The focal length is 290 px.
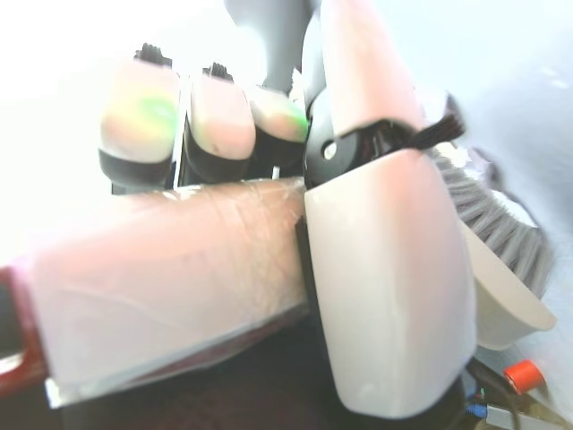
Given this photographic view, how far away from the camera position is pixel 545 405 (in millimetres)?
334
